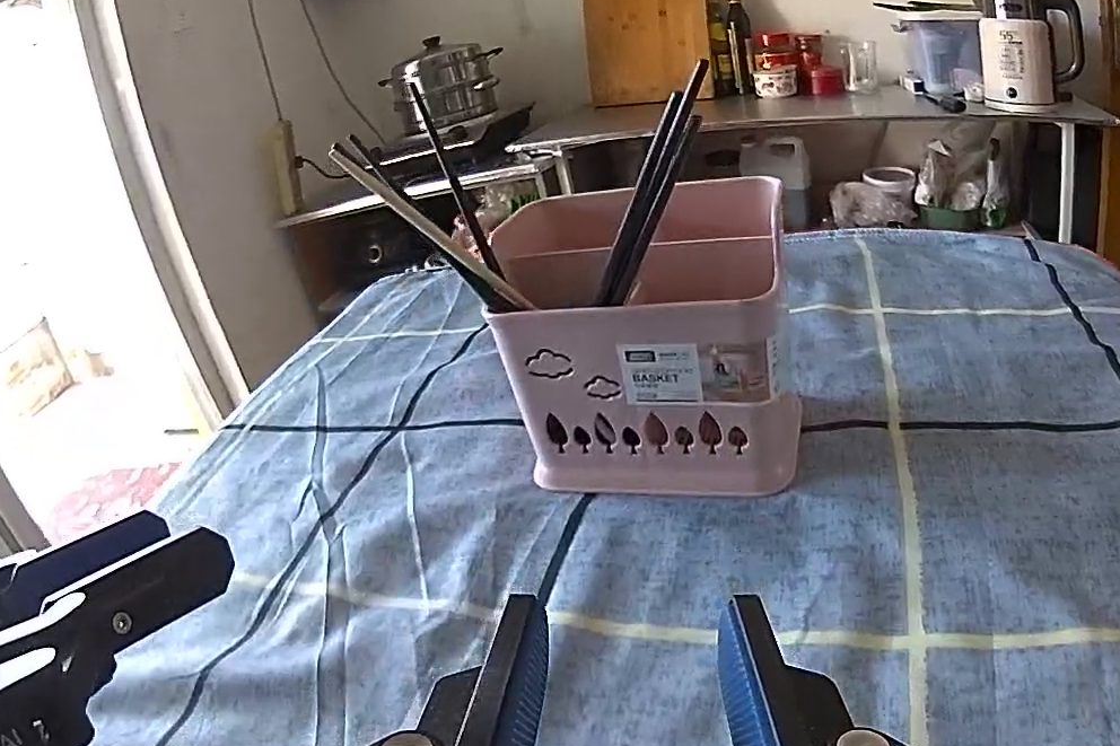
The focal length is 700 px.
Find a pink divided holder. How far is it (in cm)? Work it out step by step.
Position in the image: (666, 391)
Endpoints: (501, 358), (786, 333)
Apparent size = sqrt((786 - 501)^2 + (358 - 333)^2) = 286 px
True size ≈ 14.3 cm
Distance from the camera = focal length * true size / apparent size = 700 * 14.3 / 286 = 35.0 cm
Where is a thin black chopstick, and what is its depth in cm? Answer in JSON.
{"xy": [465, 207], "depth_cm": 34.2}
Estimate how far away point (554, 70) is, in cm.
161.4
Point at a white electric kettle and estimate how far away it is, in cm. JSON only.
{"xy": [1017, 34], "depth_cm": 93.1}
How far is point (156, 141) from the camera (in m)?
1.128
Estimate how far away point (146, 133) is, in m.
1.103
